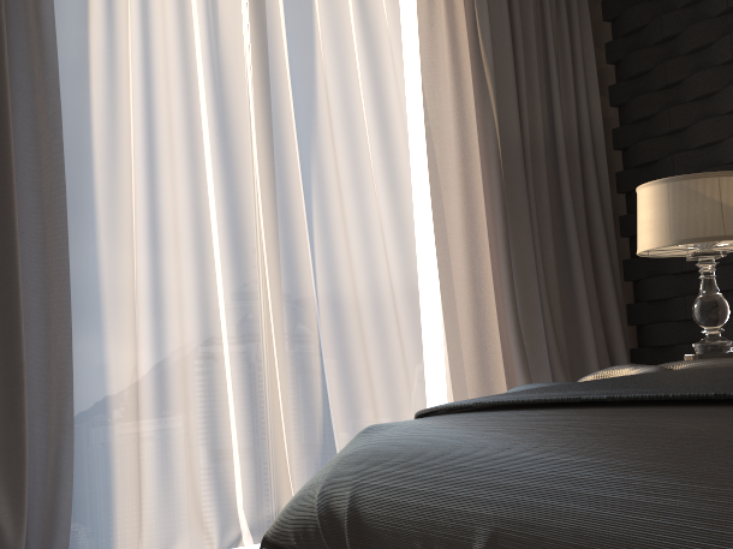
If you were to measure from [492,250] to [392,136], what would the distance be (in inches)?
25.1

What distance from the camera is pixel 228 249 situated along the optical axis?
3.82m

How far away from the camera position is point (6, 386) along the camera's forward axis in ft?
10.4

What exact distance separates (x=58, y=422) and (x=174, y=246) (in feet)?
2.28

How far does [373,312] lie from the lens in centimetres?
408

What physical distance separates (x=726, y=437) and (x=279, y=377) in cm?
275

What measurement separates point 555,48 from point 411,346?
157 centimetres

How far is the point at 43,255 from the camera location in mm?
3336

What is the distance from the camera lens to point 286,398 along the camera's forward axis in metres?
3.89

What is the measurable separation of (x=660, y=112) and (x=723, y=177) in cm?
118

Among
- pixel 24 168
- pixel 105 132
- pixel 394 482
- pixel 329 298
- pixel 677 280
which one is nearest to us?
pixel 394 482

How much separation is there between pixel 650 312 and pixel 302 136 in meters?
1.69

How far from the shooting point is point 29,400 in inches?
130

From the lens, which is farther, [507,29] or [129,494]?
[507,29]

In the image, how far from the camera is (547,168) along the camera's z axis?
4.57 meters

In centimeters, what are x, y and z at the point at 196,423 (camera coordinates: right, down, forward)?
(-56, 50, 366)

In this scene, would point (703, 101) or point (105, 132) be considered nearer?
point (105, 132)

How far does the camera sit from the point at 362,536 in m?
1.87

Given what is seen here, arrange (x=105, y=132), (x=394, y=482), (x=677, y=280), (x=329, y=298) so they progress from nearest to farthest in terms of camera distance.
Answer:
(x=394, y=482)
(x=105, y=132)
(x=329, y=298)
(x=677, y=280)

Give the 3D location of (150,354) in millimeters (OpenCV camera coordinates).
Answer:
(-705, 267, 3625)

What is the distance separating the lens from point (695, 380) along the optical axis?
1.62 metres

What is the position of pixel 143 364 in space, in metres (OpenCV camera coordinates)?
(-0.73, 0.30, 3.62)

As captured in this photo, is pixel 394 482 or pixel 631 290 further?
pixel 631 290
